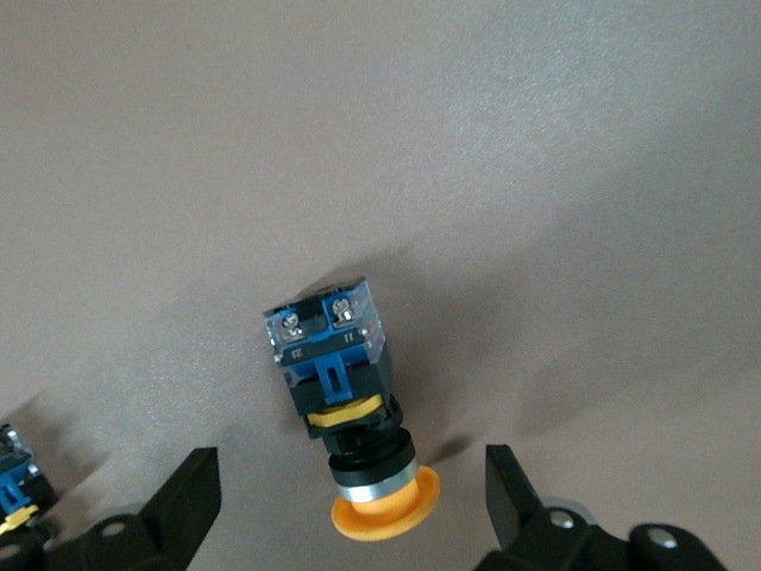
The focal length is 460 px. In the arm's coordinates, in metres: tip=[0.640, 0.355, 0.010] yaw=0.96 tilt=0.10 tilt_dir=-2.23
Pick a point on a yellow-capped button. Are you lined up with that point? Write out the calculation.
Yellow-capped button: pixel (340, 393)
Going straight down, the gripper lands at: (352, 454)
Error right in the image: about 0.000 m
Error up in the image: about 0.031 m
Image right, in the arm's axes = (cos(yaw), sin(yaw)) = (cos(0.96), sin(0.96)) = (0.574, 0.819)
Image up, in the arm's axes = (-sin(yaw), cos(yaw)) = (-0.819, 0.574)
Move = error right * image right + error up * image up = 0.000 * (0.574, 0.819) + 0.031 * (-0.819, 0.574) = (-0.025, 0.018) m
Goal = tip + move = (0.640, 0.355) + (-0.025, 0.018) = (0.615, 0.373) m
Length of the move = sqrt((-0.025)^2 + 0.018^2) = 0.031 m
Lined up (within 0.02 m)? 0.031 >= 0.02, so no
